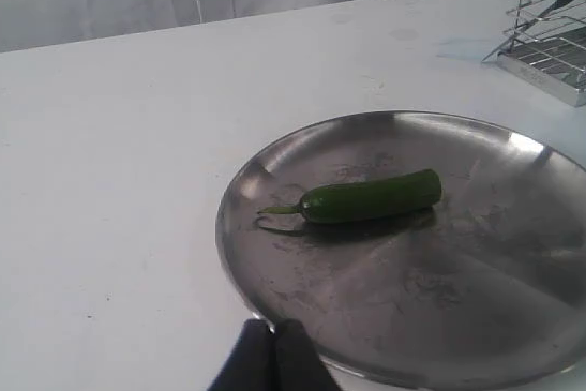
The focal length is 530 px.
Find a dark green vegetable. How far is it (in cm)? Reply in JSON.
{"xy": [371, 196], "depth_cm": 35.9}
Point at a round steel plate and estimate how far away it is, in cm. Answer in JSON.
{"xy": [482, 304], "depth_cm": 30.4}
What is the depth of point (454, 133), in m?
0.43
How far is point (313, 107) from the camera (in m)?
0.50
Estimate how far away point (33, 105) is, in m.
0.54
